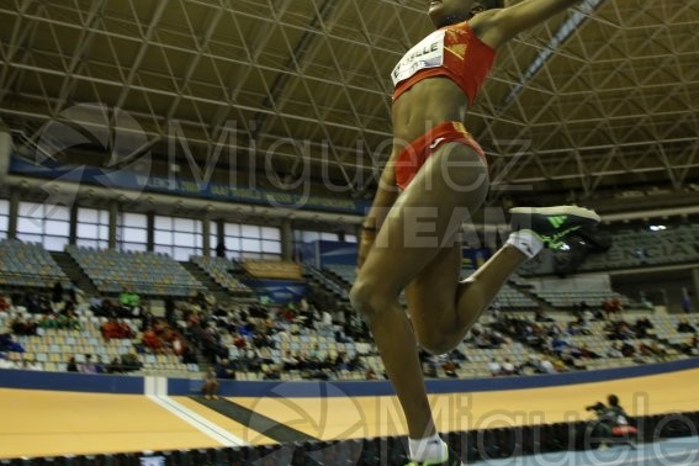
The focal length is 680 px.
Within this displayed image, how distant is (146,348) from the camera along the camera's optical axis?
62.5 ft

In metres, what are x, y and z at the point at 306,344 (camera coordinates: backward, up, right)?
(-22.80, -3.66, -1.47)

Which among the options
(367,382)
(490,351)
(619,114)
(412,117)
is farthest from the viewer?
(619,114)

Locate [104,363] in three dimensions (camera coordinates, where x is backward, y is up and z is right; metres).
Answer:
(-17.42, -3.37, -6.37)

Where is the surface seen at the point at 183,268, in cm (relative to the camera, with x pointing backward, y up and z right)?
(-2659, -138, -660)

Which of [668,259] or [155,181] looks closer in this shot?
[155,181]

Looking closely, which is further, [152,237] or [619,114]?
[619,114]

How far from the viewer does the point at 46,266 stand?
73.2ft

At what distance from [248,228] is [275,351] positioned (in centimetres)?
1161

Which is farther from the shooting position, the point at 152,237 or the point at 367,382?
the point at 152,237

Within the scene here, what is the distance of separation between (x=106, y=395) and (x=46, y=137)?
13692 millimetres

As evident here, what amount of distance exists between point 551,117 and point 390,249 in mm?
33201

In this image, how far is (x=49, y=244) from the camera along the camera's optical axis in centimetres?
2644

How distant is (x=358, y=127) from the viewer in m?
28.2

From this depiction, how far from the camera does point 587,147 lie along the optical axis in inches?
1381

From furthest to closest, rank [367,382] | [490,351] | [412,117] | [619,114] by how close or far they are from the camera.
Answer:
[619,114]
[490,351]
[367,382]
[412,117]

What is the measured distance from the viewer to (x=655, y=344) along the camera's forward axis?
96.7ft

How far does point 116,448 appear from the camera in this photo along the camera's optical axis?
12.1 m

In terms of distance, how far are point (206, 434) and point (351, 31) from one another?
17155mm

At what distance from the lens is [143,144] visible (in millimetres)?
27539

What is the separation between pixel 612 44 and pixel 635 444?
20.4 meters

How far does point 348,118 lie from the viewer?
31.1m

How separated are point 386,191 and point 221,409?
14.5 metres
